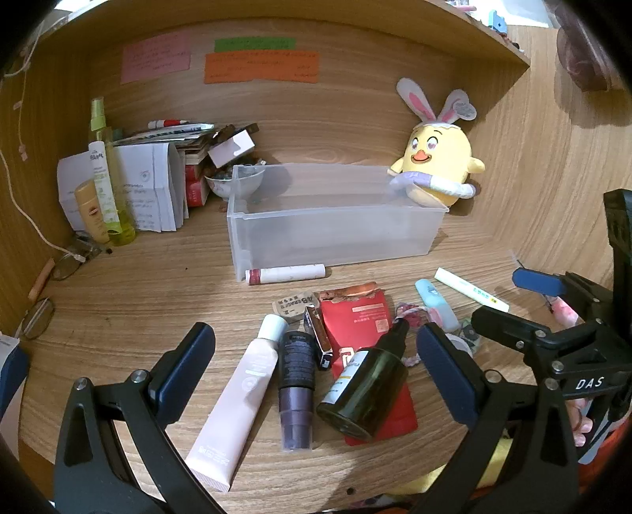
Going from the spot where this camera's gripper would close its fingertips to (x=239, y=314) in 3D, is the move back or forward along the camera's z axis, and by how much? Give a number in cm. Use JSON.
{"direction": "forward", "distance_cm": 8.3}

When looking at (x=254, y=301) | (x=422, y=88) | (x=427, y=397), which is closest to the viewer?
(x=427, y=397)

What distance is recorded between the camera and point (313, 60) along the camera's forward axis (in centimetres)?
34.1

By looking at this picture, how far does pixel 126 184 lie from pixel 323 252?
0.964 feet

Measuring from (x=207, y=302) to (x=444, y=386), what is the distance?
0.21 metres

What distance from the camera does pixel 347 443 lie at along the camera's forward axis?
128 mm

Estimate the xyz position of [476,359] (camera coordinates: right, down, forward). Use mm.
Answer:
(152, 99, 180)

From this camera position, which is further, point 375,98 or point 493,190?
point 375,98

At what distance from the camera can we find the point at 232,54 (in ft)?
0.98

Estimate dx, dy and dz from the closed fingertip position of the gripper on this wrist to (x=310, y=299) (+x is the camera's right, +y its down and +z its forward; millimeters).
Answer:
(-5, 5, 93)

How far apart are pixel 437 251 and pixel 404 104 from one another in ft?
1.09

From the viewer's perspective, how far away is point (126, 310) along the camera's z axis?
19.3 centimetres

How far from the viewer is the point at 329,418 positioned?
12.1 cm

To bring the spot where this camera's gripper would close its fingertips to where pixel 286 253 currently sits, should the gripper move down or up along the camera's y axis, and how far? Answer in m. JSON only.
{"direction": "up", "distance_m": 0.038}

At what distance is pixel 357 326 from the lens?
18.5cm

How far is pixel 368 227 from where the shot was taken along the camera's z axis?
0.26 meters

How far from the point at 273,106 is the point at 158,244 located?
30.9cm

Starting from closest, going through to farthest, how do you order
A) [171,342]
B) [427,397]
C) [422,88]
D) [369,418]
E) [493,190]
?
[369,418] < [427,397] < [171,342] < [493,190] < [422,88]

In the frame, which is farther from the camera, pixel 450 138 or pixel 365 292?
pixel 450 138

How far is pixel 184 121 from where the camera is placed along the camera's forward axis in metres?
0.34

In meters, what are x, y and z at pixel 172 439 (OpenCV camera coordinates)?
(-0.101, 0.128, 0.111)

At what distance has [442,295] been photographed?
25.3 cm

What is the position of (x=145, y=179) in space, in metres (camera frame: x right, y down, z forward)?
(-0.232, -0.103, 0.258)

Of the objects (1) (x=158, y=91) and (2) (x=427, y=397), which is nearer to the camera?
(2) (x=427, y=397)

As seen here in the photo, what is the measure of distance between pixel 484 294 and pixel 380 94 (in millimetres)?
417

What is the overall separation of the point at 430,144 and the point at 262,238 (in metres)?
0.35

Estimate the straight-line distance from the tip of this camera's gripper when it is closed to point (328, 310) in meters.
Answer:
0.06
